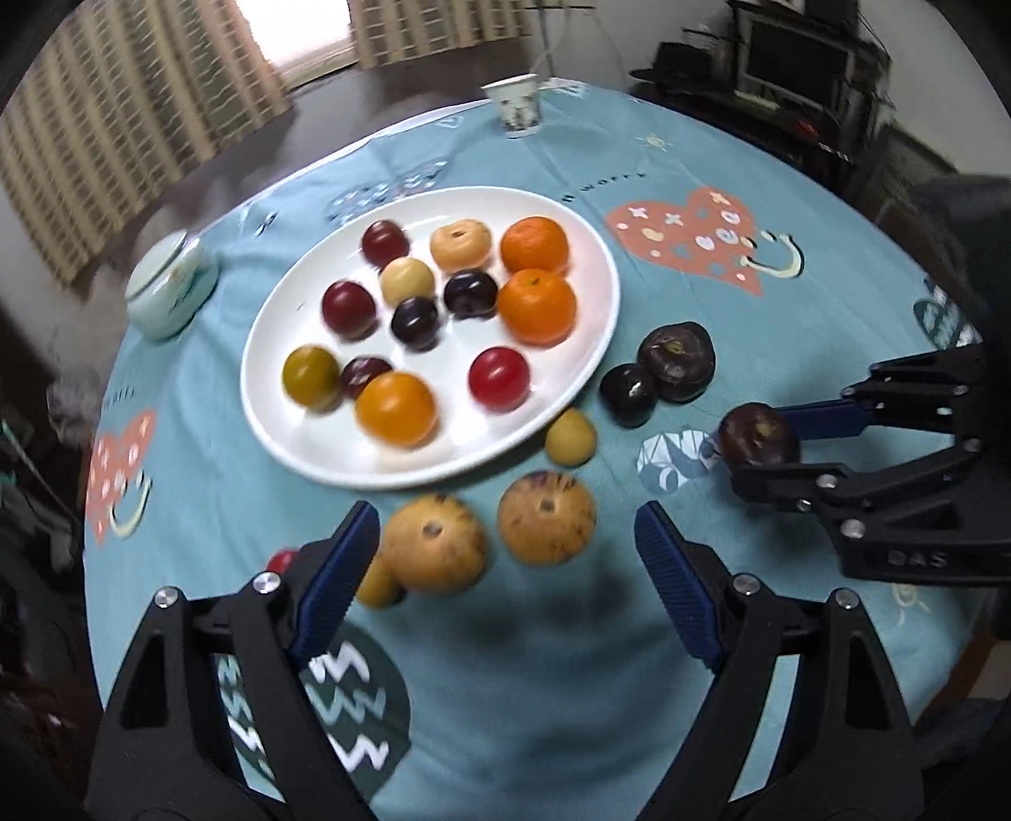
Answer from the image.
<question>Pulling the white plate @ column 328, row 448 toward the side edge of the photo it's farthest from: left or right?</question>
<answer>Right</answer>
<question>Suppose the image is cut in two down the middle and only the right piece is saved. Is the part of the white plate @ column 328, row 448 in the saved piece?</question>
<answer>No</answer>
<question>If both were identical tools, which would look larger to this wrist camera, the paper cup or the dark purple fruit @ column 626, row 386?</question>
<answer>The dark purple fruit</answer>
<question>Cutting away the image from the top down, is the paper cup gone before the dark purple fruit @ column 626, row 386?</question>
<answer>Yes</answer>
